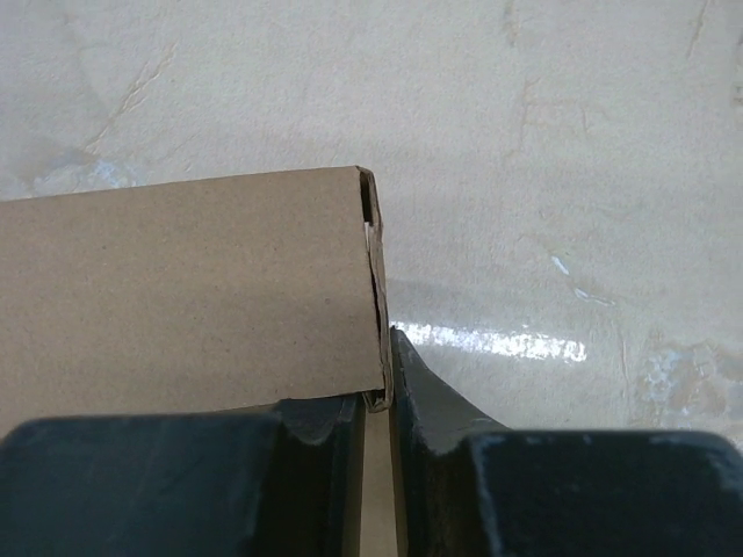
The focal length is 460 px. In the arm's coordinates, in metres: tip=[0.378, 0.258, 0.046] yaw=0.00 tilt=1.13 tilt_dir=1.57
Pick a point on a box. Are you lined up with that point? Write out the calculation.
Box: pixel (221, 293)
Going straight down, the gripper lands at: (376, 340)
Gap right in the image ≈ -0.029 m
Gap up in the image ≈ 0.002 m
Image right, in the arm's axes = (cos(yaw), sin(yaw)) = (cos(0.00), sin(0.00)) = (1.000, 0.000)
Image up, in the arm's axes = (-sin(yaw), cos(yaw)) = (0.000, 1.000)
Move = gap right × image right + gap up × image up = -0.029 × (1.000, 0.000) + 0.002 × (0.000, 1.000) = (-0.029, 0.002) m
Target = tip + move = (0.378, 0.258) + (-0.029, 0.002) = (0.349, 0.260) m
Distance to move = √((-0.029)² + 0.002²) = 0.029 m
Lined up (within 0.02 m)? 0.029 ≥ 0.02, so no
